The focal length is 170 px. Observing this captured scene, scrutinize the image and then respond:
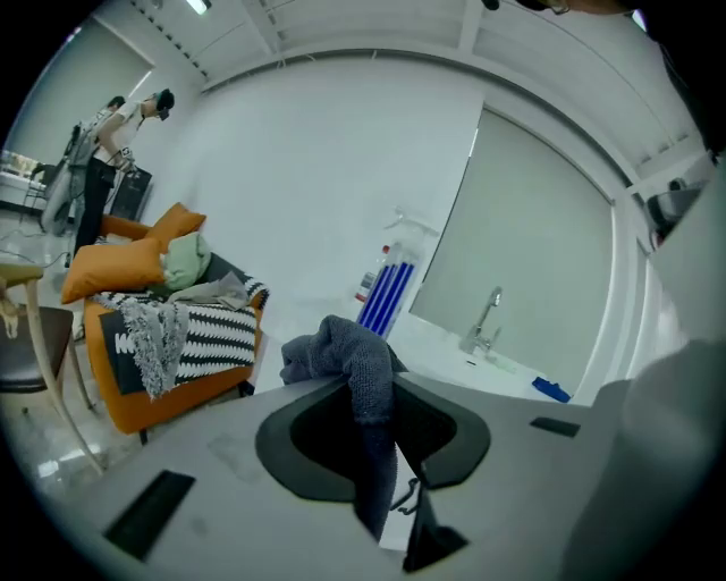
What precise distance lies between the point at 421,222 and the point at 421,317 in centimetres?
45.7

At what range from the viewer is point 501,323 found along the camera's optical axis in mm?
773

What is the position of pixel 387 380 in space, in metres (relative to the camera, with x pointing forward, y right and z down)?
(0.090, 0.013, 0.052)

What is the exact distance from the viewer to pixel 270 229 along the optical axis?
798 millimetres

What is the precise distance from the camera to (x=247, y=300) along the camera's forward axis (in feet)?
2.195

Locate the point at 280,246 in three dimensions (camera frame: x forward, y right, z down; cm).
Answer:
(78.6, -41.5, -21.3)

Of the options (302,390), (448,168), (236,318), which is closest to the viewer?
(302,390)

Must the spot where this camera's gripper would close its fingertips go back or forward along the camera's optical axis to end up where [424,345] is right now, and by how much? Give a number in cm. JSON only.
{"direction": "forward", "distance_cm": 44.5}

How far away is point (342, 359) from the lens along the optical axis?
0.098 meters

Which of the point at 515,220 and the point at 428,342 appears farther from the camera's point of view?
the point at 515,220

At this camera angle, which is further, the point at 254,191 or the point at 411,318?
the point at 254,191

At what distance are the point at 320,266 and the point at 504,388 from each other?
86.9 cm

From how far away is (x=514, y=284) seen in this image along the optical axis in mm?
766

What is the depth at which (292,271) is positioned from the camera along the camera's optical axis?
77.2 centimetres

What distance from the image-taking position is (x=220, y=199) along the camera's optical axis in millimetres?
874

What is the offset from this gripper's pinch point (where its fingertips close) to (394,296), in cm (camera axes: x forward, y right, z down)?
(14.1, 3.6, -4.3)

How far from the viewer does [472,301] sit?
805mm

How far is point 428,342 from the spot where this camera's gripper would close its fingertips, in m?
0.526

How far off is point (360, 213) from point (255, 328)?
0.678 m

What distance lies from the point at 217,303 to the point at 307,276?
394 millimetres

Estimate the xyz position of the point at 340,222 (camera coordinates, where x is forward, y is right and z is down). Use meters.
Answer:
(0.744, -0.108, -0.303)

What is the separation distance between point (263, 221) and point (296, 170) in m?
0.333

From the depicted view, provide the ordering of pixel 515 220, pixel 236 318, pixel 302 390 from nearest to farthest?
pixel 302 390
pixel 236 318
pixel 515 220

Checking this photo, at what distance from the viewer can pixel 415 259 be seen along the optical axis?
0.832 feet

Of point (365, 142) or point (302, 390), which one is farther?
point (365, 142)

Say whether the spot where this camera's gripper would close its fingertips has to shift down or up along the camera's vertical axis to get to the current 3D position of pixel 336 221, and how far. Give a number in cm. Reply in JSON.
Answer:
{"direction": "up", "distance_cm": 36.4}

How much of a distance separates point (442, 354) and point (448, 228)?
0.648 meters
